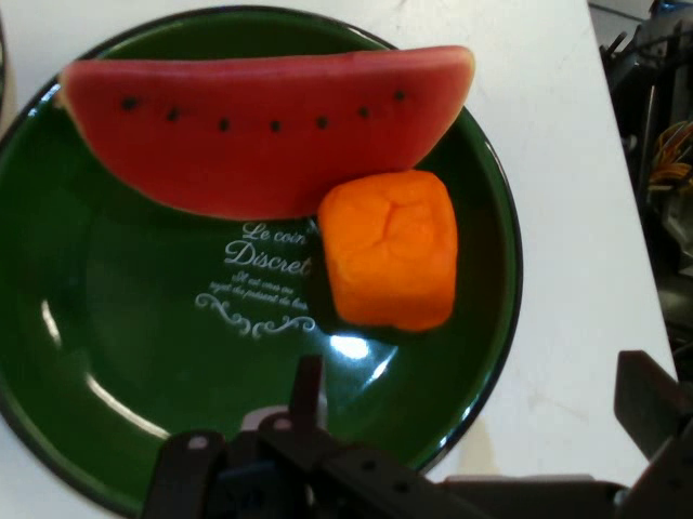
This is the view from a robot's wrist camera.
Sliding the green plate near (141, 335) over to the slice would move it in the image in this vertical direction: up.
For it to be horizontally centred in the picture, the slice would have to travel to the right.
